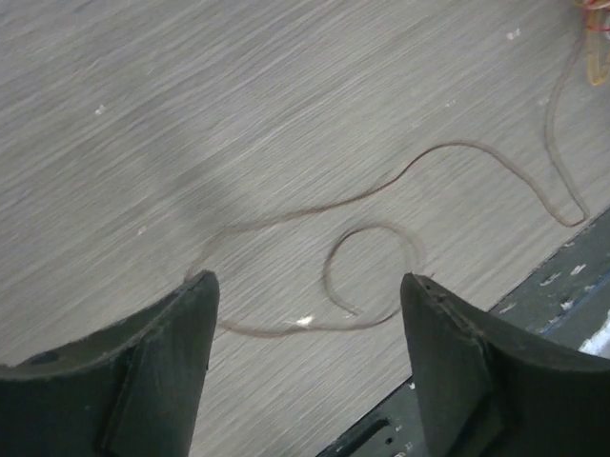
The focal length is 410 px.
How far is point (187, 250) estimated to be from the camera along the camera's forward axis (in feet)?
0.88

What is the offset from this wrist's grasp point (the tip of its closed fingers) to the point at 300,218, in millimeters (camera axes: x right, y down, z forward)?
(-6, -26, 140)

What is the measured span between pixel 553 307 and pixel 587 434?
384mm

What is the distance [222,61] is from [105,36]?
0.216 ft

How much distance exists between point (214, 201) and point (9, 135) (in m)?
0.12

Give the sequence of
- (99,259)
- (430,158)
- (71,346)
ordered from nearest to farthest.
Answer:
1. (71,346)
2. (99,259)
3. (430,158)

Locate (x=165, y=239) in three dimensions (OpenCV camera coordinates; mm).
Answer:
(-88, 7, 264)

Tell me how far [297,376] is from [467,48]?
0.925ft

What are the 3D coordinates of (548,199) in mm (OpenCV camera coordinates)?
(219, -26, 358)

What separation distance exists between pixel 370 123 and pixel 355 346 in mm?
169

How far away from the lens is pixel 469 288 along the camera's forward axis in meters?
0.34

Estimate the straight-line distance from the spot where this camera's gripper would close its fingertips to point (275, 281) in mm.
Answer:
144

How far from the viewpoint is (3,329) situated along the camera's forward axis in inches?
9.61

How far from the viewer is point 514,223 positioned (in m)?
0.35

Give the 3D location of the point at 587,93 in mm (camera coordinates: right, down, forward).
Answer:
(254, -121, 356)

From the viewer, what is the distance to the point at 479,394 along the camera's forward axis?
78 mm

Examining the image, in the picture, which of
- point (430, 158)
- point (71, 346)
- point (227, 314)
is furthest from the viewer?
point (430, 158)

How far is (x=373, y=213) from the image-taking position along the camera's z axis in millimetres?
307

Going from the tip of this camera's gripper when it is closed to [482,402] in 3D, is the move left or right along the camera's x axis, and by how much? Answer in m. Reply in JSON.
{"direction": "right", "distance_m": 0.031}

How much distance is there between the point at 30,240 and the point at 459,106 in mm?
306

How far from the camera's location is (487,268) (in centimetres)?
34.8

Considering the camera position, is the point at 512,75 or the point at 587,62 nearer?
the point at 512,75

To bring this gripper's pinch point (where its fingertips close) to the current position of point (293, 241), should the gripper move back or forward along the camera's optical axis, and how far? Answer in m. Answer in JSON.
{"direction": "forward", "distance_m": 0.141}

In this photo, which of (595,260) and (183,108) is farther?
(595,260)

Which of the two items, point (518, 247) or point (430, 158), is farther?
point (518, 247)

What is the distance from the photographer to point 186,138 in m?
0.26

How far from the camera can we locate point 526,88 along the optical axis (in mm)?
334
